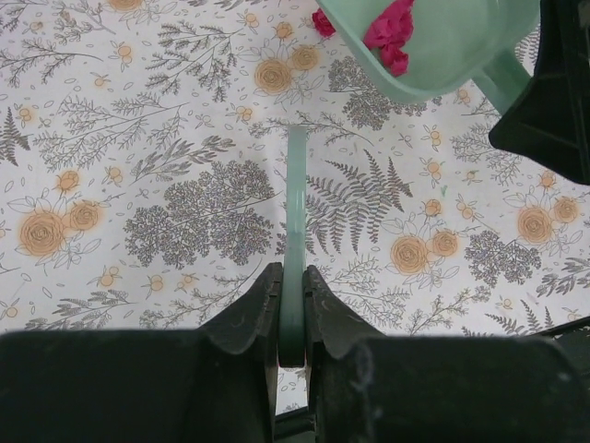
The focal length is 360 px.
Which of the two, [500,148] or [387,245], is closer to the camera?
[500,148]

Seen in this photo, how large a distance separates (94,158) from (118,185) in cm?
3.7

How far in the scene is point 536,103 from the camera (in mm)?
193

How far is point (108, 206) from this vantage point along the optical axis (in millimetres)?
352

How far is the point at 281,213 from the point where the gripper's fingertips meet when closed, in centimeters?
21.9

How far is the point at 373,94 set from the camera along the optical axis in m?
0.391

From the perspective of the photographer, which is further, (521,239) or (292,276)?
(521,239)

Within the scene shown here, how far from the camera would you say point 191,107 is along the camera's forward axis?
0.372 meters

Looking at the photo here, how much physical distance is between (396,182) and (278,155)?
12.8 cm

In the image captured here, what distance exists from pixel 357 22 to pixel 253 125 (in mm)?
159

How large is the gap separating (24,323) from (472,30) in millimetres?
456

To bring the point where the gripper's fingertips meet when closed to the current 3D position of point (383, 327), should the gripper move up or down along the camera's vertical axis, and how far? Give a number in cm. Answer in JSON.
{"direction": "down", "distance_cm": 8.3}

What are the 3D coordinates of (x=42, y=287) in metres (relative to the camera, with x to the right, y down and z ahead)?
(-0.241, 0.059, 0.338)

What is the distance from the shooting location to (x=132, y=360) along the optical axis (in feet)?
0.107

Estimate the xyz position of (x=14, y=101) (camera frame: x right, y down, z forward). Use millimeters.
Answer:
(-283, -123, 357)

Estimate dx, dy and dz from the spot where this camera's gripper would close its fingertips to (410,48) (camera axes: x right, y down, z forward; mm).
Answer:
(84, -145, 105)

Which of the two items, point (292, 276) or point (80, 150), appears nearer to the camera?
point (292, 276)

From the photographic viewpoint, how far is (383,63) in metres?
0.242

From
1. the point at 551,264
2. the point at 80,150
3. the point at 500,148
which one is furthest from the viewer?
the point at 551,264

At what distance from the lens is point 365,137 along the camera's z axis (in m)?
0.384

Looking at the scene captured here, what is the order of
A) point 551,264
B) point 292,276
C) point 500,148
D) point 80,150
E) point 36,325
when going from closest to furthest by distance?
1. point 292,276
2. point 500,148
3. point 36,325
4. point 80,150
5. point 551,264

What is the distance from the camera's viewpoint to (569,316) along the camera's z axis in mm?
378

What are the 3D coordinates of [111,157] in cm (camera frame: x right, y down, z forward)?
(-18.6, -6.8, 35.8)

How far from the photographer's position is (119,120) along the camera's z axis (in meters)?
0.364

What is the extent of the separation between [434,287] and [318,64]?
268mm

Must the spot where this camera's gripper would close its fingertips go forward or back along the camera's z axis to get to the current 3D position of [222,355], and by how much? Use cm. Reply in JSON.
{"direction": "back", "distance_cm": 10.7}

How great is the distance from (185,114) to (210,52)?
7.5 cm
